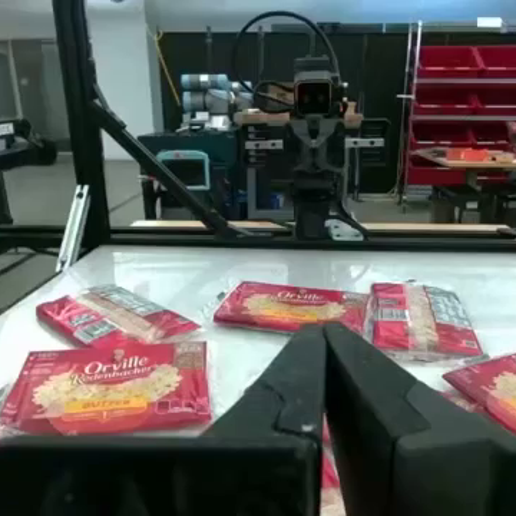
### Would the hand remain short of the red popcorn packet at 129,389 following a 0.4 meters forward move along its axis?
no

### need the TCP aimed at the red popcorn packet at 129,389, camera frame up or down? Tell me briefly.
Down, in the camera frame.

### how much do we shift the wrist sideways to center the fingers on the red popcorn packet at 129,389
(in meters) Tell me briefly.
0.126 meters to the left.

